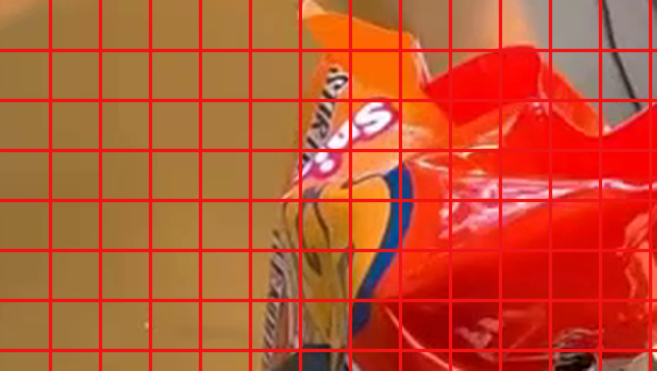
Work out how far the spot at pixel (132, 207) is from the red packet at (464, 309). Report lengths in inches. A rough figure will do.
Approx. 7 in.

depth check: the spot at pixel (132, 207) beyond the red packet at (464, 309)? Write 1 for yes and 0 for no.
1

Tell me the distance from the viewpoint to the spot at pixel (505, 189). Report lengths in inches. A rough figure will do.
Approx. 3 in.

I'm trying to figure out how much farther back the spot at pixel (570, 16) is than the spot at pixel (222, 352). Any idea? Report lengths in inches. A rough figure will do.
Approx. 48 in.

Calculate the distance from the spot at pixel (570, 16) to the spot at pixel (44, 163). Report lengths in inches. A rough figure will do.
Approx. 54 in.

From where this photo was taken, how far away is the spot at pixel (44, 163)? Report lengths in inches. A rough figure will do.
Approx. 9 in.

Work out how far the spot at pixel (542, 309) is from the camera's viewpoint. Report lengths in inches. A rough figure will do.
Approx. 3 in.

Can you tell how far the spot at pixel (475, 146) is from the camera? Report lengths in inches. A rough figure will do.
Approx. 3 in.

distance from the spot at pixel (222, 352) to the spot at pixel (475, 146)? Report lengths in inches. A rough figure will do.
Approx. 7 in.

